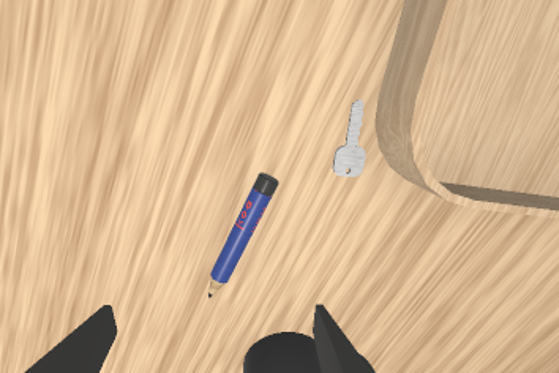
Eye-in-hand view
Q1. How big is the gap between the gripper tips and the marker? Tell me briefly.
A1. Straight-line range from the fingertips to the marker: 84 mm.

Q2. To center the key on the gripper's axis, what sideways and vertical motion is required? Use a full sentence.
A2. In the plane normal to the approach direction, the tool must move to align with the key by 87 mm to the right and 62 mm up.

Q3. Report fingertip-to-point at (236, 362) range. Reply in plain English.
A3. Straight-line range from the fingertips to the point at (236, 362): 172 mm.

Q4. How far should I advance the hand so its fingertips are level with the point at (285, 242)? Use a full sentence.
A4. The forward distance from the fingertips along the gripper's pointing direction to the point at (285, 242) is 99 mm.

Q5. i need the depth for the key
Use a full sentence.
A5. The key sits 203 mm from the camera.

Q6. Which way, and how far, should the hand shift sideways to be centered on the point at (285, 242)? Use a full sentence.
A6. Compared with the fingertips, the point at (285, 242) sits off to the side by 44 mm to the right.

